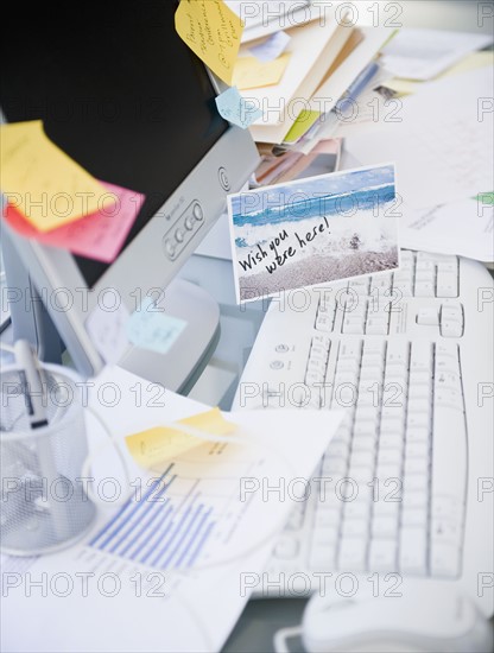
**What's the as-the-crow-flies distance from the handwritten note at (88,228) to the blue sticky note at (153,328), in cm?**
9.9

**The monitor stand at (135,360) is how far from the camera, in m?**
1.181

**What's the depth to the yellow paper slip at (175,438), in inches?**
42.3

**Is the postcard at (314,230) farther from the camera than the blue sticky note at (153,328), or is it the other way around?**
postcard

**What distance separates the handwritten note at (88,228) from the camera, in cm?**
100.1

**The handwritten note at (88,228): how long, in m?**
0.082

